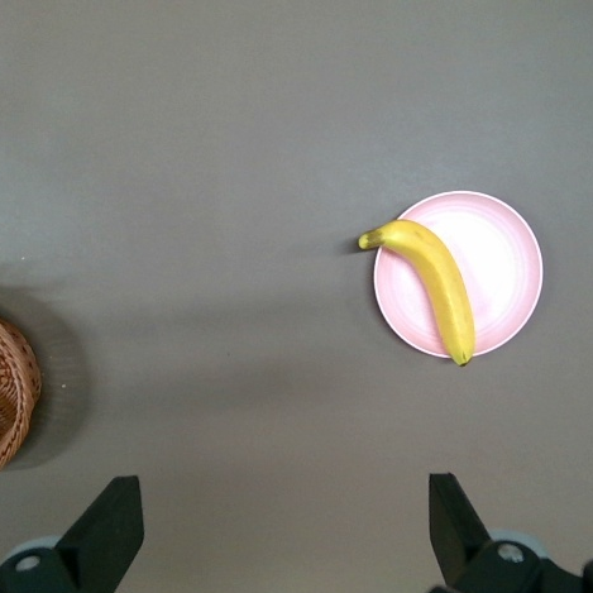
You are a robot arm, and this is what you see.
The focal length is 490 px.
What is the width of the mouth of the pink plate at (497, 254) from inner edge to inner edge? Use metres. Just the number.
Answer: 0.18
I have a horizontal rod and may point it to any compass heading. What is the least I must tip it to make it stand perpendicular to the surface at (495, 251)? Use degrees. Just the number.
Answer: 86
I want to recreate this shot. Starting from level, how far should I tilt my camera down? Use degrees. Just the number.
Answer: 82
